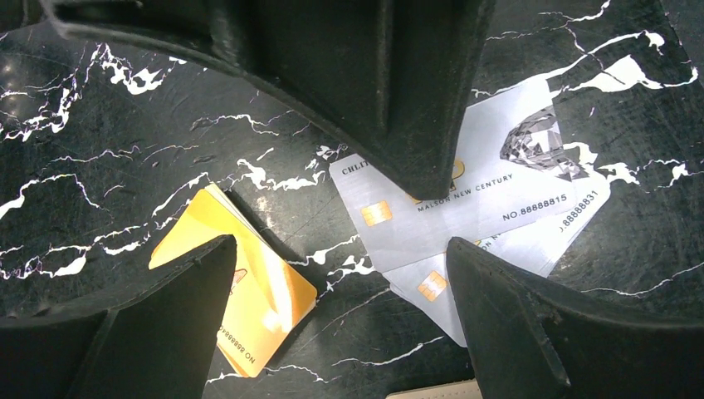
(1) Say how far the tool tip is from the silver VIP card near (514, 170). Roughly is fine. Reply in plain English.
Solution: The fingertips are 0.08 m from the silver VIP card near (514, 170).
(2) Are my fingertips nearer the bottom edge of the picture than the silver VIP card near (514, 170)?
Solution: Yes.
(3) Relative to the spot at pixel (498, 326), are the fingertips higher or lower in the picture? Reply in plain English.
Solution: The fingertips are higher in the picture.
